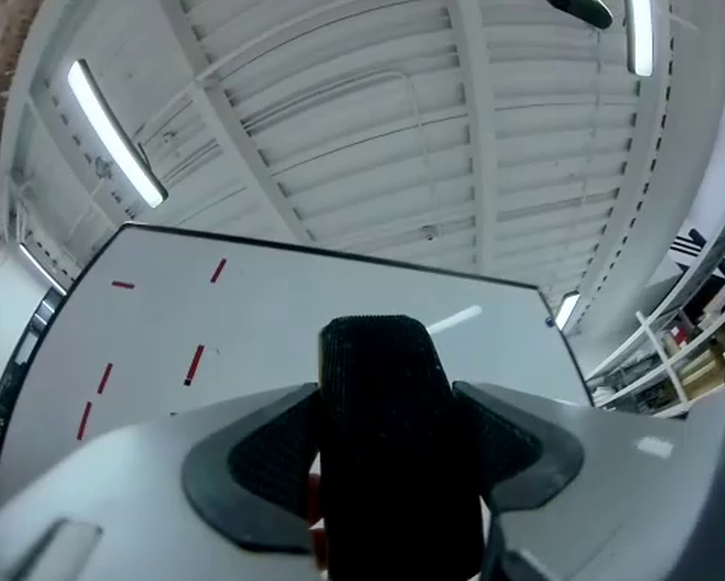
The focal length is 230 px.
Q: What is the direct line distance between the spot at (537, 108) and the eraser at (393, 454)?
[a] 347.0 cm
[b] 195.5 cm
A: b
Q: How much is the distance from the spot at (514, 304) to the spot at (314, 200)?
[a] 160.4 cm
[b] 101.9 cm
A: a
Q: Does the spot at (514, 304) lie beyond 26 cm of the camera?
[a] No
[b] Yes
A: b
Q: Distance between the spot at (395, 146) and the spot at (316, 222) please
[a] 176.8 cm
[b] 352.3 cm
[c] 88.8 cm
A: c
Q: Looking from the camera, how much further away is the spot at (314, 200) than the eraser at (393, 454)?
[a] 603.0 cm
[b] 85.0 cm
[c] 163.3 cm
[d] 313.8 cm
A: c
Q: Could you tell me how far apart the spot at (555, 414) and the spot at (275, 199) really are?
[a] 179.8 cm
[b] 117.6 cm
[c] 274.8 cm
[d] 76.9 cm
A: a
